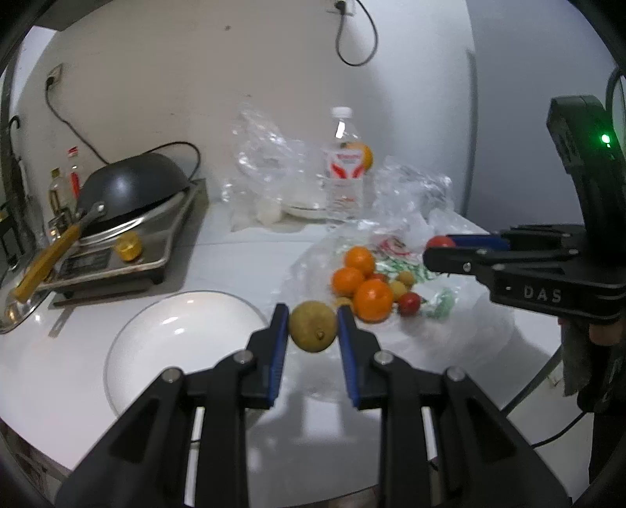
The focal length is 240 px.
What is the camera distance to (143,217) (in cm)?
33.0

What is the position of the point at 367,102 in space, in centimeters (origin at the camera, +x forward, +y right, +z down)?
(61.7, 17.4, -46.0)

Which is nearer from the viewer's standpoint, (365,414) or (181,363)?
(365,414)

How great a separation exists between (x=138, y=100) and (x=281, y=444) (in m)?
0.81

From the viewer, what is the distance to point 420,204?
350mm

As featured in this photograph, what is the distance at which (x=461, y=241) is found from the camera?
158mm

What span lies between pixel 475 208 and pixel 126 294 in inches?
34.95

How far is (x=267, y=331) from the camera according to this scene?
97 millimetres

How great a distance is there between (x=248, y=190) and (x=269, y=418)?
375mm

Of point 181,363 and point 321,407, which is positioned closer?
point 321,407

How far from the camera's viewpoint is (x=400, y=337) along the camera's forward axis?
229 millimetres

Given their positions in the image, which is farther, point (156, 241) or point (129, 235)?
point (156, 241)

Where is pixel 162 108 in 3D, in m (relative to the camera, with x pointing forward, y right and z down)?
(0.487, -0.419, -0.405)

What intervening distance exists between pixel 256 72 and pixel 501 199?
76.6 cm

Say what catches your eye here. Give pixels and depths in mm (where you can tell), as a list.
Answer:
- white plate [157,352]: 200 mm
- tomato [409,304]: 248 mm
- black wok [129,192]: 342 mm
- water bottle [342,172]
- small yellow-green fruit [313,326]: 105 mm

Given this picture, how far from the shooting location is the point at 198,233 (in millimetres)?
472

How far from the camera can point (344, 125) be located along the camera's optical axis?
13.53 inches

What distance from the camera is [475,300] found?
0.25 m
